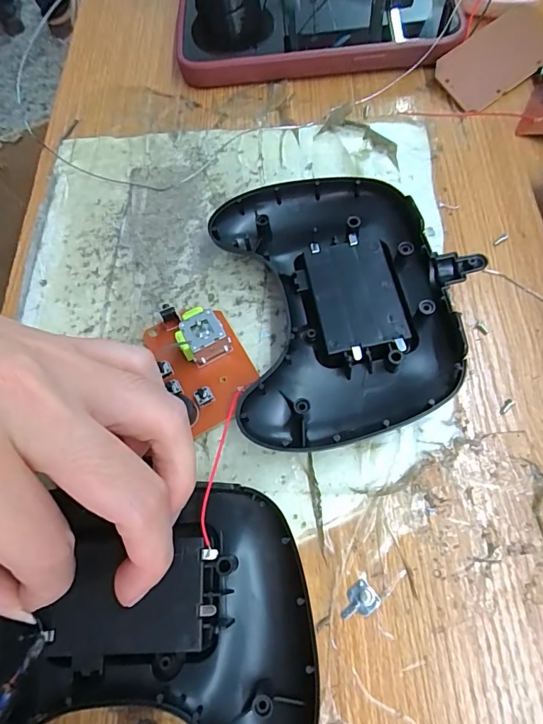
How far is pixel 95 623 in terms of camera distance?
0.146 m

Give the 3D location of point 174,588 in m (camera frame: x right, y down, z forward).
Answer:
(-0.033, 0.077, 0.147)

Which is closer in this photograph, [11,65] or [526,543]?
[526,543]

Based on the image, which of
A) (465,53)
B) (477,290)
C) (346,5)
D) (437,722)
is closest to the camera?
(437,722)

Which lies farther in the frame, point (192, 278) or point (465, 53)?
point (465, 53)

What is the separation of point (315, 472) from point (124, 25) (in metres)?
0.319

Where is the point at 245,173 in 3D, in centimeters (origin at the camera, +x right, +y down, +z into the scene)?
(-1.3, -10.1, 23.3)

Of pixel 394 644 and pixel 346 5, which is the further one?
pixel 346 5

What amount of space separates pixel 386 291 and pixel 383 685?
0.144 m

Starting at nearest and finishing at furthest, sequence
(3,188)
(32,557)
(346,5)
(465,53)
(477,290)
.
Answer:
(32,557) < (477,290) < (465,53) < (346,5) < (3,188)

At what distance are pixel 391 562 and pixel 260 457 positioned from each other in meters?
0.063

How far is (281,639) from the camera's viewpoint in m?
0.146

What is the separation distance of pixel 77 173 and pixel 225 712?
257mm

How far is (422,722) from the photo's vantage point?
13.6cm

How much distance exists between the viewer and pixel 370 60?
24.6 cm

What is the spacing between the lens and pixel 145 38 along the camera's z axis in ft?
0.944

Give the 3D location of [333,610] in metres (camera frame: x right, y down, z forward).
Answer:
(0.022, 0.089, 0.151)

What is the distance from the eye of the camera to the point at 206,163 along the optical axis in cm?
23.8

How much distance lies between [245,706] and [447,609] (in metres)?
0.075

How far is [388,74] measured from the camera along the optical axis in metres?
0.250

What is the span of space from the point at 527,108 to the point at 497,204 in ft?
0.228

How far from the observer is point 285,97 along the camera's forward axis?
252 mm

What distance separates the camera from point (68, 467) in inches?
4.46
